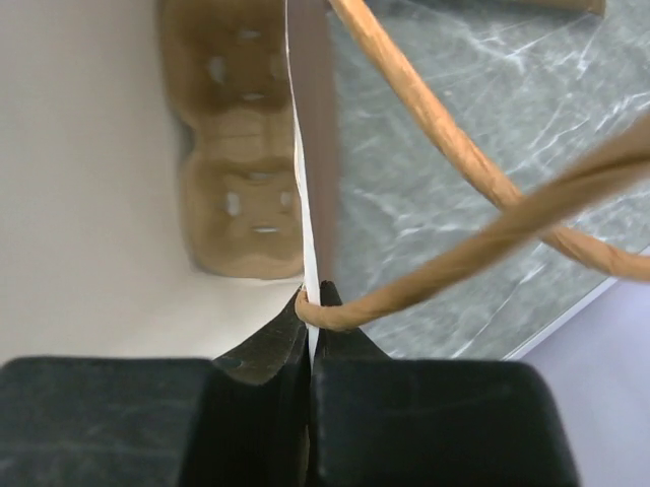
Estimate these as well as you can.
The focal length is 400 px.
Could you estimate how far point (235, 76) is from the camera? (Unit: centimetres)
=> 33.7 cm from the camera.
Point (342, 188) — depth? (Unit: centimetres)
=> Around 38.5 cm.
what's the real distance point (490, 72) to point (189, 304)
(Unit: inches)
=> It comes to 14.1 in.
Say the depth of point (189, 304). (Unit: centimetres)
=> The camera is 35.7 cm from point (189, 304).
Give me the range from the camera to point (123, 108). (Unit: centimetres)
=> Depth: 29.0 cm.
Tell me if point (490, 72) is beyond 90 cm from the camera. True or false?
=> false
